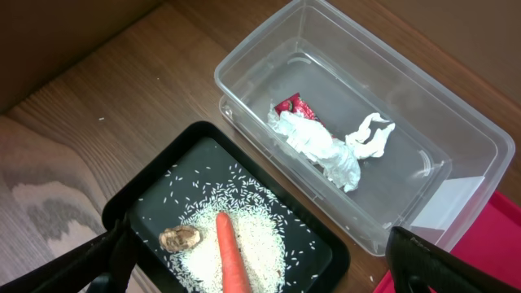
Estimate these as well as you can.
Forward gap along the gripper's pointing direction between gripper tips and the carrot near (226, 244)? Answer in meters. Projected onto the approach axis, the distance from the fingertips to the carrot near (226, 244) comes to 0.173 m.
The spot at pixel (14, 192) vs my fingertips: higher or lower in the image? In the image, the spot at pixel (14, 192) appears higher than the fingertips.
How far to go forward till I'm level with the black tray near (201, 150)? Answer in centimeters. In the gripper's forward direction, the gap from the tips to the black tray near (201, 150) measures 27.8 cm.
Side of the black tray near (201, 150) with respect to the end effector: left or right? With respect to the fingers, the black tray near (201, 150) is located on the left.
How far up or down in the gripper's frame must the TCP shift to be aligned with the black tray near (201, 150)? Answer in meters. The up/down move of the end effector in its own frame that lines it up with the black tray near (201, 150) is 0.104 m down.
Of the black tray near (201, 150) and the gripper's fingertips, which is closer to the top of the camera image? The black tray near (201, 150) is closer to the top edge than the gripper's fingertips.
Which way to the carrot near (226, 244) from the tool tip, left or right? Horizontally, the carrot near (226, 244) is offset from the gripper to the left.
